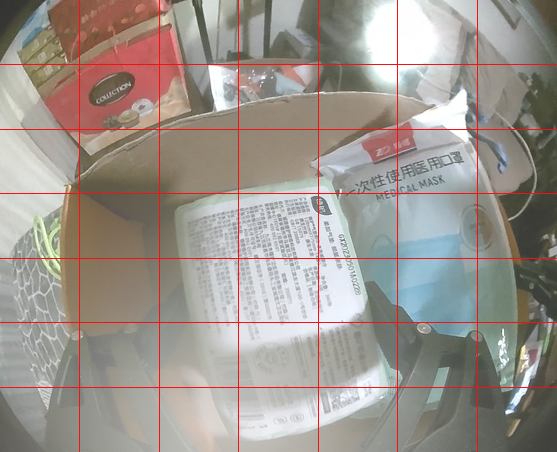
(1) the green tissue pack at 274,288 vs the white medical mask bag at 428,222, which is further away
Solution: The white medical mask bag.
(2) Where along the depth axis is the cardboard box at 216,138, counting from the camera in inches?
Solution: 4.8 inches.
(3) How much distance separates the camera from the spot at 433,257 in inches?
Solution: 4.7 inches.
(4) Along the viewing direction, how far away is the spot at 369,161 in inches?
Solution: Somewhere near 6.6 inches.
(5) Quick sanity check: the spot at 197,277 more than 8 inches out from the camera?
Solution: No.
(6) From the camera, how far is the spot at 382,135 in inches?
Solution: About 5.6 inches.
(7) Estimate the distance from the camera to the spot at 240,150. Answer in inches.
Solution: 5.4 inches or so.
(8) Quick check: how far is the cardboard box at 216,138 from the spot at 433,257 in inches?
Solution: About 6.5 inches.
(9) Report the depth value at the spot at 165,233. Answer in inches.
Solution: The camera is 6.7 inches from the spot at 165,233.
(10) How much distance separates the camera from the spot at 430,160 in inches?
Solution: It's roughly 5.2 inches from the lens.
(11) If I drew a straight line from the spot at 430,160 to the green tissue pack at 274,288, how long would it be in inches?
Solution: roughly 6.0 inches
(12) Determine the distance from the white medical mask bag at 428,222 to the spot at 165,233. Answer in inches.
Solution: Looks like 8.2 inches.
